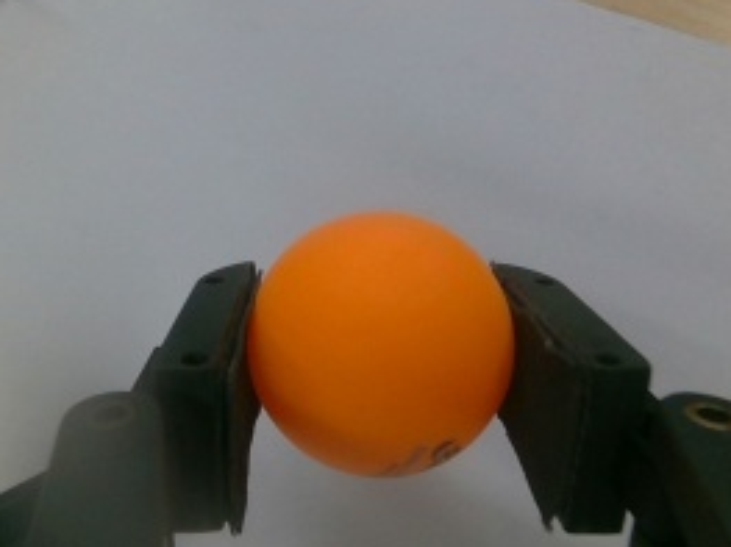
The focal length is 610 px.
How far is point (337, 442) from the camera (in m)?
0.076
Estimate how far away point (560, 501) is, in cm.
7.4
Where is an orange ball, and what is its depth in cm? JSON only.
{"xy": [379, 337], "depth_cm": 7.1}
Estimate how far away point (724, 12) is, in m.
0.270
